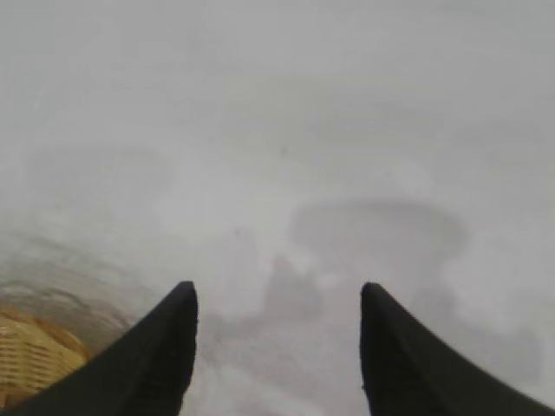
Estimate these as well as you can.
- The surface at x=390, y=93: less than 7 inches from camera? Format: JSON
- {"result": false}
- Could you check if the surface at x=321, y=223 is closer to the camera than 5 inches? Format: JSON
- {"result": false}
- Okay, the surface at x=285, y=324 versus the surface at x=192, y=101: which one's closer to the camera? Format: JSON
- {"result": "surface at x=285, y=324"}
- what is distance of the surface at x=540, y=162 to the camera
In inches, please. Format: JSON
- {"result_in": 8.1}
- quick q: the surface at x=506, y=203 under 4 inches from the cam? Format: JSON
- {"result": false}
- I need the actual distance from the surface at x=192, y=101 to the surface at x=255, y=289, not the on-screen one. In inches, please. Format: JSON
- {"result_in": 4.4}
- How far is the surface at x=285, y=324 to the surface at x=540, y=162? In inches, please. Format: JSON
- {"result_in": 5.6}
